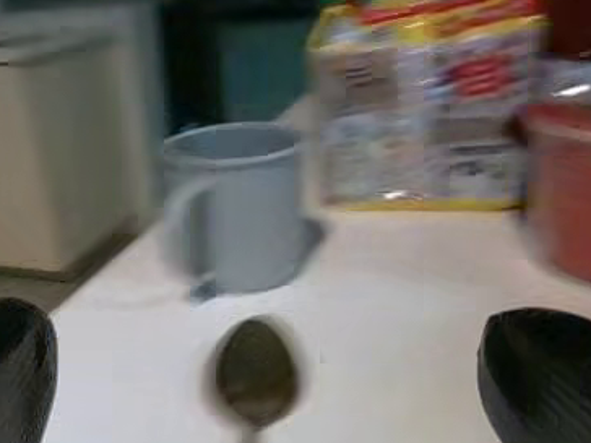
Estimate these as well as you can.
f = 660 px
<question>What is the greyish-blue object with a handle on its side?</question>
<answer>A mug</answer>
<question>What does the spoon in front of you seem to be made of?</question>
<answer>Metal</answer>
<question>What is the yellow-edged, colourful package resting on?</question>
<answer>The white table</answer>
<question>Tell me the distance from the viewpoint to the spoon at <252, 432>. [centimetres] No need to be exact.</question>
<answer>25</answer>
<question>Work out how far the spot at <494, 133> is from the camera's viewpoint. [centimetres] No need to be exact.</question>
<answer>44</answer>
